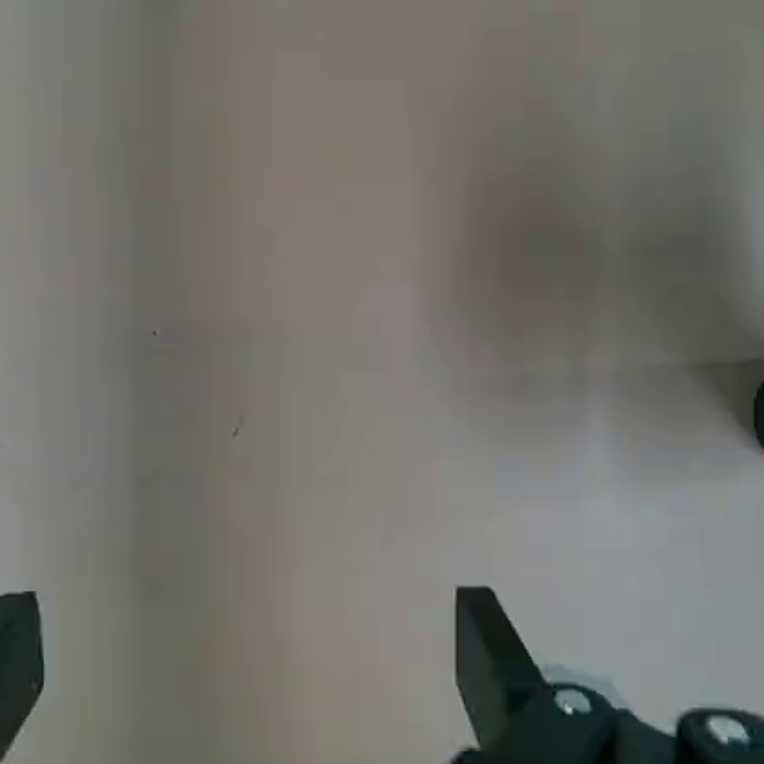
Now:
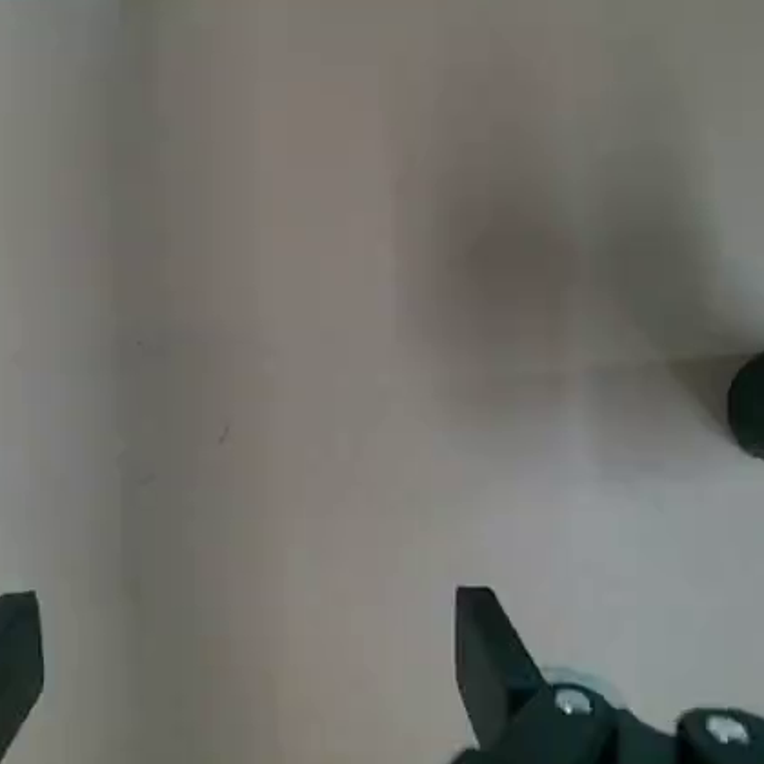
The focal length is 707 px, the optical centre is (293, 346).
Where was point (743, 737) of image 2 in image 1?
on the gripper
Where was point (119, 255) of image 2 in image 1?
[132, 242]
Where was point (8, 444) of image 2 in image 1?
[15, 434]
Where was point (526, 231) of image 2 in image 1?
[553, 228]
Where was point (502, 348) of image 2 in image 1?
[524, 348]
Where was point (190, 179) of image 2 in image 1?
[207, 164]
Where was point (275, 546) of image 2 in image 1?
[286, 544]
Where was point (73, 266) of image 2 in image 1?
[84, 252]
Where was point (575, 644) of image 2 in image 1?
[587, 649]
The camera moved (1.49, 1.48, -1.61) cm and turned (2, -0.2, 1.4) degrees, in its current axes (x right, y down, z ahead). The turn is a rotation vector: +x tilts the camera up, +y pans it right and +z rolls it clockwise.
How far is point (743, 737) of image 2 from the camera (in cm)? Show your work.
In image 1: it moves with the camera, so can't triangulate
Depth by eye ~ 8.6 cm
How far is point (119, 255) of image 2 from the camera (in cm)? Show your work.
In image 1: (132, 242)
Lens distortion: small
Without the rotation = (132, 242) rotated by (-2, 0.2, -1.4) degrees = (133, 271)
Shift in y = 271 - 255 = 16 px
Pixels from centre = 271 - 346 = -75 px
Depth = (focal length * move down - pixels from centre * move ahead) / shift = (707 * 1.48 - (-75) * (-1.61)) / 16 = (1046.36 - 120.75) / 16 = 925.61 / 16 = 57.9 cm
